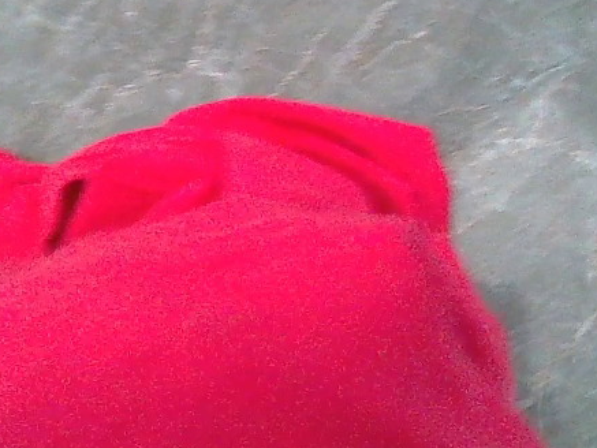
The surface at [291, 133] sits 178 millimeters from the camera.
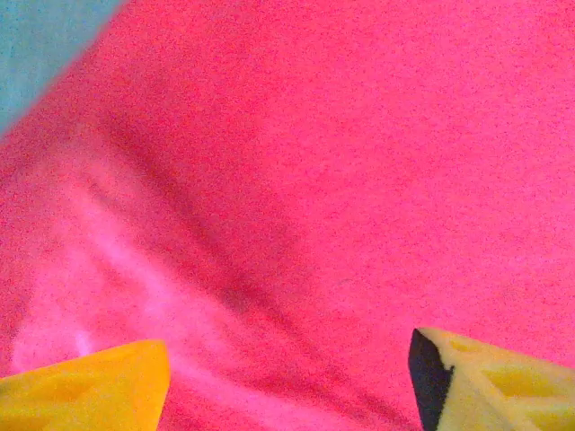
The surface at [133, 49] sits 121 millimeters from the camera.
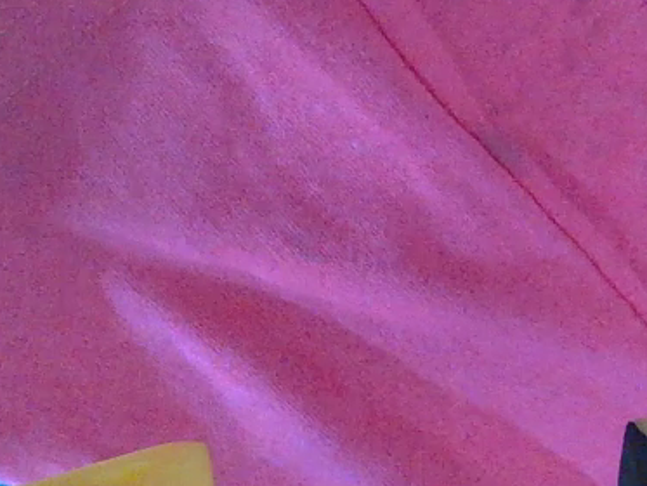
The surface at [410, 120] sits 126 millimeters from the camera.
